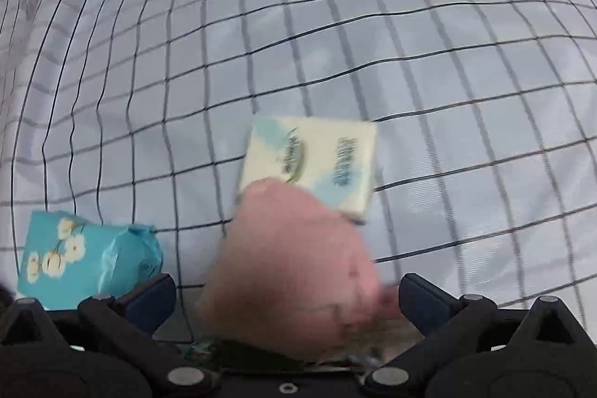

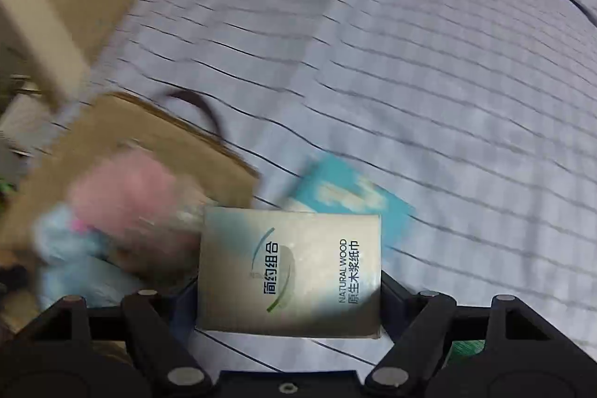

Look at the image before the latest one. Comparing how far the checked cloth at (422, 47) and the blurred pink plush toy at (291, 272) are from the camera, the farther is the checked cloth.
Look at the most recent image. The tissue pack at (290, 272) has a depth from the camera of 4.5 inches.
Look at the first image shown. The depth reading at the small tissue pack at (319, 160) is 7.1 inches.
